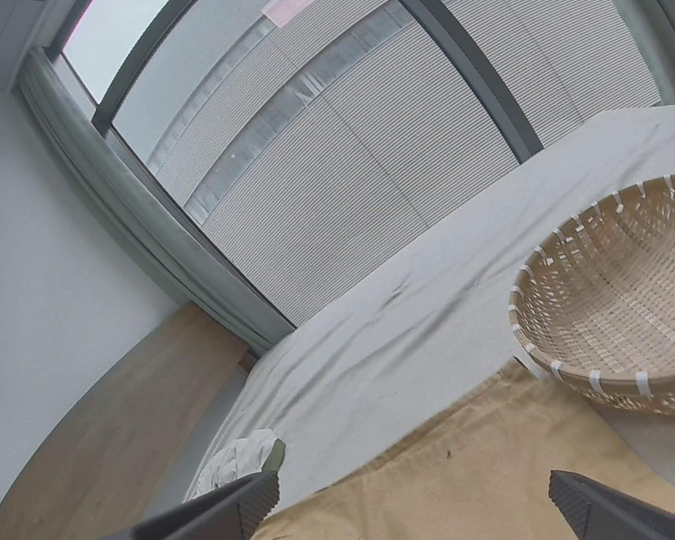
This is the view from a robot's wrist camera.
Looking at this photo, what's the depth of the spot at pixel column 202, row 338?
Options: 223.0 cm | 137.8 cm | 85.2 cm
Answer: 137.8 cm
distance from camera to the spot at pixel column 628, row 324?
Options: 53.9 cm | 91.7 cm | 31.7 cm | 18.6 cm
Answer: 18.6 cm
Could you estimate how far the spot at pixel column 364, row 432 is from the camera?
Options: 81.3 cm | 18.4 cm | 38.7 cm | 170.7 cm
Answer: 38.7 cm
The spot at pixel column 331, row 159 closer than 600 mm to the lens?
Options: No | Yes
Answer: No
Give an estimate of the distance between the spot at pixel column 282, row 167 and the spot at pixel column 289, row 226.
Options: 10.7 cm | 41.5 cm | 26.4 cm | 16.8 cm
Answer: 26.4 cm
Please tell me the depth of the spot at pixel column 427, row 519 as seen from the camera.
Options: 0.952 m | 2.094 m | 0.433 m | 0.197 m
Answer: 0.197 m
